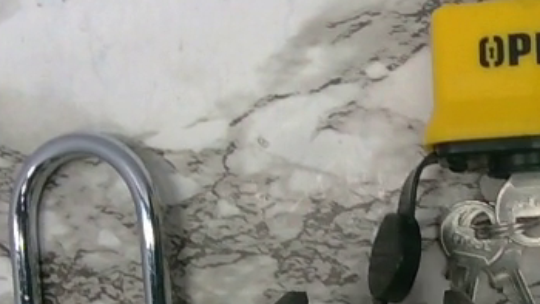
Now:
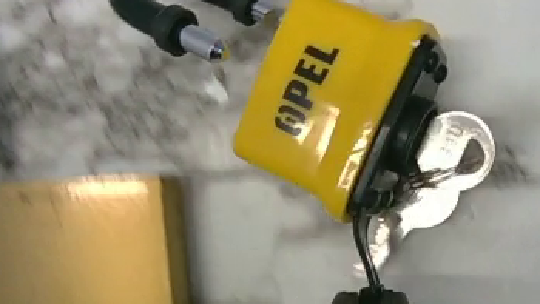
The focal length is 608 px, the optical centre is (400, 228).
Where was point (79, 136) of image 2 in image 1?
[250, 279]
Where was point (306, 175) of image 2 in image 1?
out of view
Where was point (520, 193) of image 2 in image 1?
out of view
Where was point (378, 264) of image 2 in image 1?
out of view
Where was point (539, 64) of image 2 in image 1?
out of view
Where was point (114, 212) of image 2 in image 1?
out of view
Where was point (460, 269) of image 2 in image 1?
out of view
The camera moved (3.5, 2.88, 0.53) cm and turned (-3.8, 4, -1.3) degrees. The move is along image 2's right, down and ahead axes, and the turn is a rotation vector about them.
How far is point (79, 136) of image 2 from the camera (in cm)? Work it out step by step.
In image 1: (250, 279)
Lens distortion: small
Corrected for the turn = (250, 279) rotated by (3.8, -4, 1.3) degrees = (204, 235)
Disparity in x = 204 - 79 = 125 px
Pixels from centre = 204 - 400 = -196 px
Depth = (focal length * move right - pixels from centre * move ahead) / disparity = (608 * 3.5 - (-196) * 0.53) / 125 = (2128 - (-103.88)) / 125 = 2231.88 / 125 = 17.9 cm
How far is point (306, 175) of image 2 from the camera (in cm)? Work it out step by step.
In image 1: out of view, so can't triangulate
Estimated depth ≈ 13.9 cm
